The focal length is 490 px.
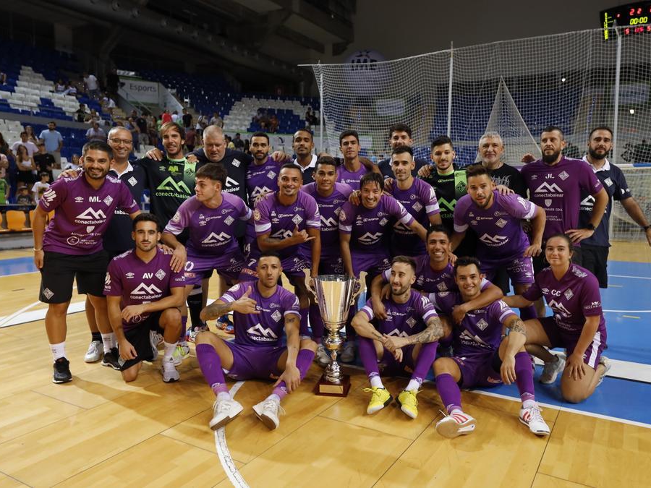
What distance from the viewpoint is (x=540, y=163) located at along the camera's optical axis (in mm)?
4492

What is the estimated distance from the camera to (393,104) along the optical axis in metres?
17.0

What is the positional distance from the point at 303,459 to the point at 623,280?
295 inches

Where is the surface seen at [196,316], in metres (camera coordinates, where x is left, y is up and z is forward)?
(1.38, -0.78, 5.35)

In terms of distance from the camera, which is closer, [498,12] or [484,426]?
[484,426]

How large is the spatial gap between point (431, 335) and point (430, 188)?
1.48 m

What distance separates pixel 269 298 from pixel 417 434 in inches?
60.5

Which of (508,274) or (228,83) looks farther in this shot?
(228,83)

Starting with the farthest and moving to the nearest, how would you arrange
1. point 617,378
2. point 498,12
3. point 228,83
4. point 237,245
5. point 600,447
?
point 228,83 > point 498,12 > point 237,245 > point 617,378 > point 600,447

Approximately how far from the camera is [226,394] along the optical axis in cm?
333

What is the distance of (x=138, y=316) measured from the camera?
407 cm

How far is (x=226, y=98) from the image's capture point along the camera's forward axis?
25219 mm

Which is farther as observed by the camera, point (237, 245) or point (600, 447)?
point (237, 245)

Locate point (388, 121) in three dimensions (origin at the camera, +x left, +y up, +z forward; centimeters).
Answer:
(-219, 421, 1668)

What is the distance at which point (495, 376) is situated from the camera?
3.70 m

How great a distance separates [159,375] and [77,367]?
2.60ft

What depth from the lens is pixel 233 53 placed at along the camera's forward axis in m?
24.1

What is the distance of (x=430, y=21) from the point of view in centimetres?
2269

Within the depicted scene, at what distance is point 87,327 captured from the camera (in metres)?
5.77

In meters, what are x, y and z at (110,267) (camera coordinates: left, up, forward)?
(1.74, -0.19, 4.07)

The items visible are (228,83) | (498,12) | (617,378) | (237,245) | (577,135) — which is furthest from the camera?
(228,83)

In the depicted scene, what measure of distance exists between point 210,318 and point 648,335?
4529 mm

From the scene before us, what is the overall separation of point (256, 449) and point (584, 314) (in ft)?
8.14
